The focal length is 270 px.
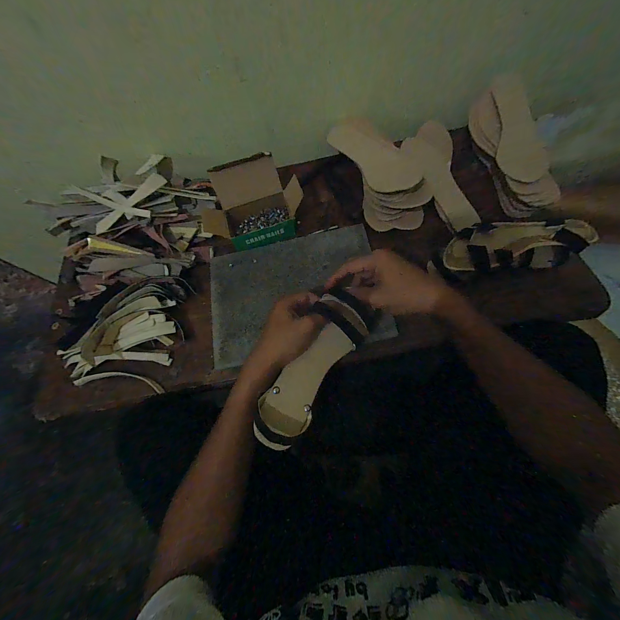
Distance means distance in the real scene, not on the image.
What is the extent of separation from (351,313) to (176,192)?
0.409 metres

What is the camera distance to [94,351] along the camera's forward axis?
406 millimetres

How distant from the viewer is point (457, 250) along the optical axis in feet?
1.354

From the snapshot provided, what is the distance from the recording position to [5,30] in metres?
0.383

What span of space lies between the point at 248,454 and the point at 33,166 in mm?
611

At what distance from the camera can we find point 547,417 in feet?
0.904

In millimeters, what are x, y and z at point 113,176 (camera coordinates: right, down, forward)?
(-393, -268, 534)

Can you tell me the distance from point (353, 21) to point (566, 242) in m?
0.513

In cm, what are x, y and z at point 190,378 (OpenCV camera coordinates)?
(-20.1, 11.6, 44.8)

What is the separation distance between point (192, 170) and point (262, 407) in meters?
0.537

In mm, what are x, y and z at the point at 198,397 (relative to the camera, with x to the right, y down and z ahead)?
(-182, 143, 434)

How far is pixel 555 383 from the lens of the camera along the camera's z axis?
283 mm

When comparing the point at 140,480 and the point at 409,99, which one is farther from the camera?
the point at 409,99

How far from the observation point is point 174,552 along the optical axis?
0.263 meters

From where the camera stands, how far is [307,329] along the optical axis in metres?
0.330

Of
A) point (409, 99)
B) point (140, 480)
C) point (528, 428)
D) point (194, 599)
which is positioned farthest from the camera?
point (409, 99)

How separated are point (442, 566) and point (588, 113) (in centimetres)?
96.5

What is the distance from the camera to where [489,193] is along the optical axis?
51.2 centimetres

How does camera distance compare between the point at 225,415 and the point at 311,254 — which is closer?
the point at 225,415

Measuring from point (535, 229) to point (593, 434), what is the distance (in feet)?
0.963

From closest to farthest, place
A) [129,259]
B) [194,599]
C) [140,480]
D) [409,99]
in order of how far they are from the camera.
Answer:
1. [194,599]
2. [140,480]
3. [129,259]
4. [409,99]

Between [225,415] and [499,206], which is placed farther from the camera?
[499,206]

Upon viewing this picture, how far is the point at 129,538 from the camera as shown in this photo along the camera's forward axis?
0.317 metres
